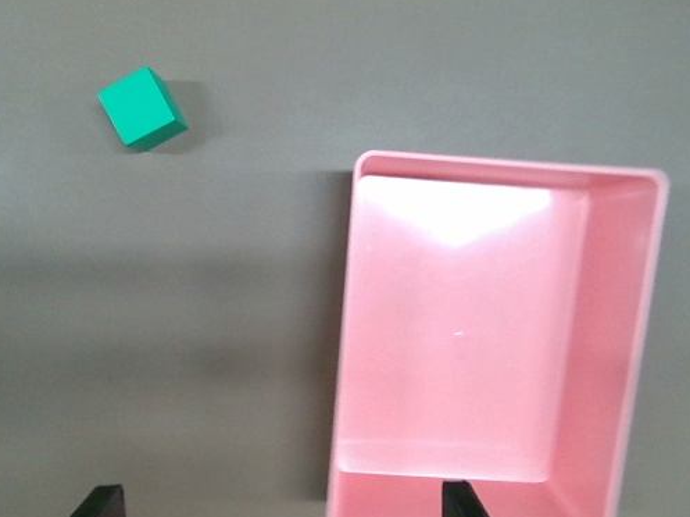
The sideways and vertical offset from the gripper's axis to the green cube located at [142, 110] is 135 mm to the left and 180 mm up.
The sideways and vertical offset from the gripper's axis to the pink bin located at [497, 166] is 149 mm to the right and 129 mm up.
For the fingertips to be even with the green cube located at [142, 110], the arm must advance 308 mm.
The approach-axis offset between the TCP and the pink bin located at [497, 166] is 261 mm.
